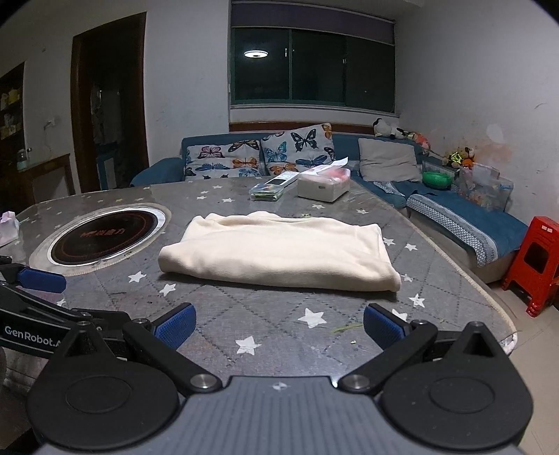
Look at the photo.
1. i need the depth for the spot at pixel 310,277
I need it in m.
0.269 metres.
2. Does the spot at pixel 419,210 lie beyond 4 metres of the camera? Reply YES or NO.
NO.
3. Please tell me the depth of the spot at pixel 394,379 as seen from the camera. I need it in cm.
5.3 centimetres.
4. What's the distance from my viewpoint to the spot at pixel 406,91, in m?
2.480 metres.
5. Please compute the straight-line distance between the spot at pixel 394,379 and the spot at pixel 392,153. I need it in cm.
246.6 centimetres.
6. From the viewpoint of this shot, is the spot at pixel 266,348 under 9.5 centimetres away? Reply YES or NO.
NO.
